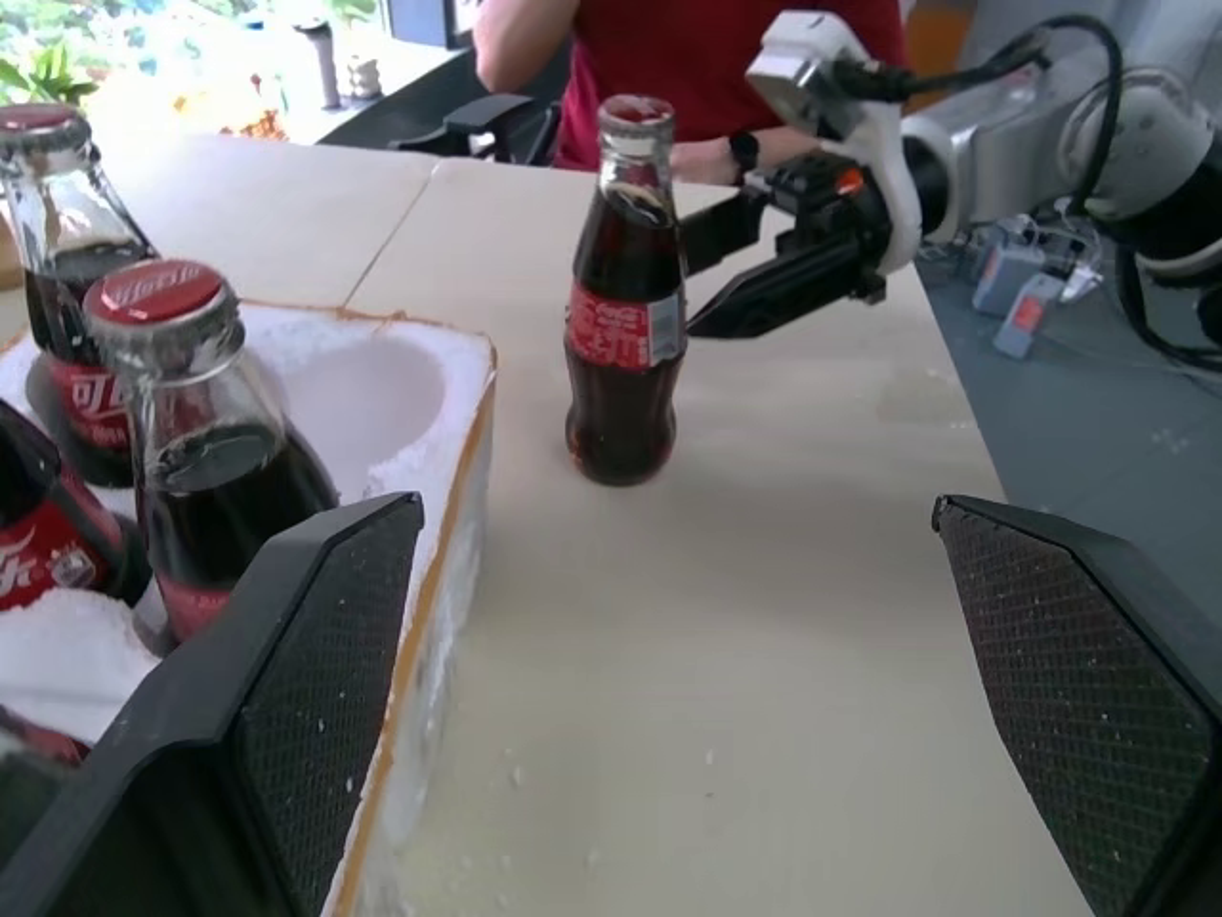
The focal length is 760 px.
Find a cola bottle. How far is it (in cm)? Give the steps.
Position in the image: (625, 339)
Edge pixels: (625, 96), (625, 484)
Size in pixels = 484 - 96 = 388 px
Real size: about 17.3 cm
Depth = focal length * real size / size in pixels = 760 * 17.3 / 388 = 33.9 cm
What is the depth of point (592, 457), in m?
0.368
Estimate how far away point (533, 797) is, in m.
0.260
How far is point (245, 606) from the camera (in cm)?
6.9
